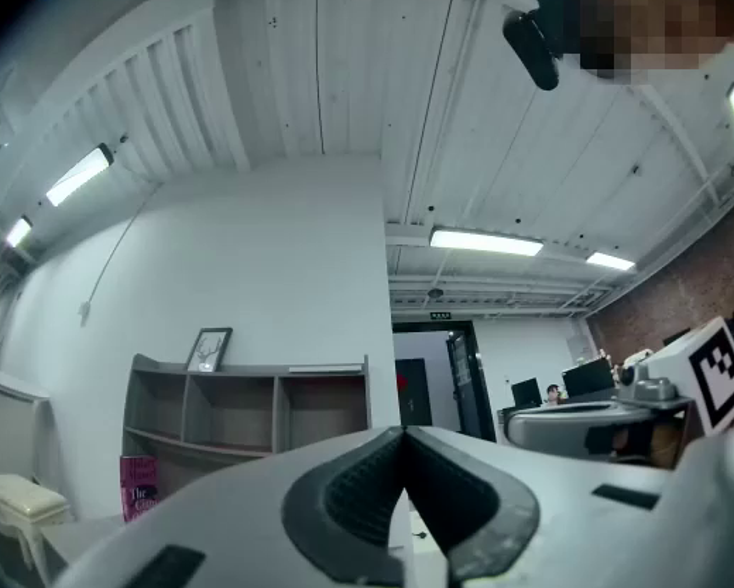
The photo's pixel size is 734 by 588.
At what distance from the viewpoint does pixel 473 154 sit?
1446mm

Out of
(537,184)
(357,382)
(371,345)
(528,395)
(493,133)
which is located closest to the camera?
(357,382)

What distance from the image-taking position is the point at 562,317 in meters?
3.466

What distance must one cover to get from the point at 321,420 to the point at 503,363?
3575mm

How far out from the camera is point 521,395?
7.427ft

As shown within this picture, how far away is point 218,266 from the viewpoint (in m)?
0.957

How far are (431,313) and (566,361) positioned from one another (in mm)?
3113

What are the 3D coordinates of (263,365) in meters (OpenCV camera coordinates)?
(-0.372, 0.243, 0.702)

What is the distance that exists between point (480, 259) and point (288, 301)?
2416 millimetres

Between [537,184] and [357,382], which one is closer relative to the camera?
[357,382]

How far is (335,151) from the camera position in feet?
5.011

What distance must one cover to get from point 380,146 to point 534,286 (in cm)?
294.2

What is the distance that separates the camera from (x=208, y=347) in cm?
71.3

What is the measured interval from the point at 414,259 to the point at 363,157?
1262 millimetres

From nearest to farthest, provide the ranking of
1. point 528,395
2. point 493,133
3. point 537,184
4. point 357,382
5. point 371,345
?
point 357,382 → point 371,345 → point 493,133 → point 537,184 → point 528,395

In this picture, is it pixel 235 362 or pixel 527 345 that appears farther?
pixel 527 345

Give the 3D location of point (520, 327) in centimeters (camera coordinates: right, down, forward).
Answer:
(291.0, 58.8, 339.2)

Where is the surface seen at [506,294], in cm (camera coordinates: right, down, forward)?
(228.9, -3.0, 307.5)

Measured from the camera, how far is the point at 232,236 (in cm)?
106.1

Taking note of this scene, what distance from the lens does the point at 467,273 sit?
8.786 ft

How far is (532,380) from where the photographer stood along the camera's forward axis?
2.106m

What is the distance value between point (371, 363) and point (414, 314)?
2.548m

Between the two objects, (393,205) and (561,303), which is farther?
(561,303)
